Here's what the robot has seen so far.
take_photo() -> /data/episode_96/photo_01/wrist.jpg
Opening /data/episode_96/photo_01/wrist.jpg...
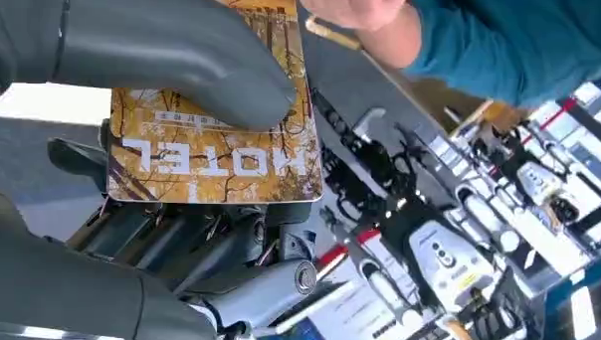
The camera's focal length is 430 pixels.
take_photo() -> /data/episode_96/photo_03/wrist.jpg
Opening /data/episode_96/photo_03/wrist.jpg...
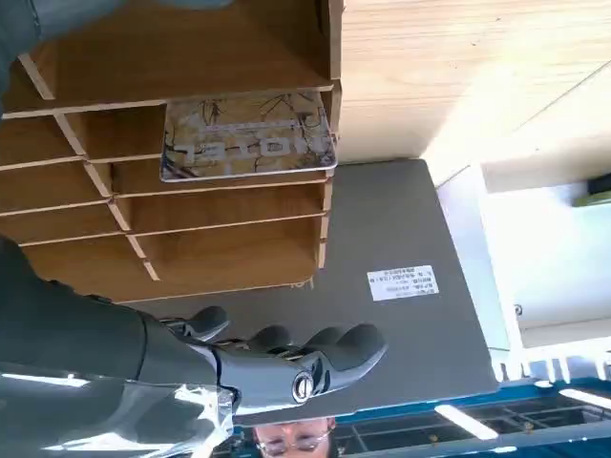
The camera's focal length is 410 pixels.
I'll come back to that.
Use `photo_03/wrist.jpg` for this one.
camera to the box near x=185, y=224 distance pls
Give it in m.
0.20 m.
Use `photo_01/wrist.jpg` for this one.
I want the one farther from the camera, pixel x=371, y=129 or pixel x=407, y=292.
Pixel x=371, y=129.
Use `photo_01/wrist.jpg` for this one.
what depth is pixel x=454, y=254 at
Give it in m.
1.91 m.
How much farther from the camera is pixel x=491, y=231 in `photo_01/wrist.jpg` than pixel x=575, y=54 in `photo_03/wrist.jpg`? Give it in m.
1.71 m.
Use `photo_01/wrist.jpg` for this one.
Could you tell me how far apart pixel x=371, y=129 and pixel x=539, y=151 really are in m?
1.58 m.
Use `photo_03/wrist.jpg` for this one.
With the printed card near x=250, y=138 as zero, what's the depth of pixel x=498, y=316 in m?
0.38 m.
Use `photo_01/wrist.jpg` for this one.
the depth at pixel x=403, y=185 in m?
2.12 m.
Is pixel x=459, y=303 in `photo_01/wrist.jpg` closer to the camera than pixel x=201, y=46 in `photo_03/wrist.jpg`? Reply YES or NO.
NO.
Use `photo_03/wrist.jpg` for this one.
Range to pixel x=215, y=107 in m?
0.14 m.
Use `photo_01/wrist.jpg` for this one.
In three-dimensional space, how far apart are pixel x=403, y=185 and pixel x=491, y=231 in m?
0.44 m.
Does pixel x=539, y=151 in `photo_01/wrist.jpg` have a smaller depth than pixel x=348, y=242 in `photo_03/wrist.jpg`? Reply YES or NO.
NO.
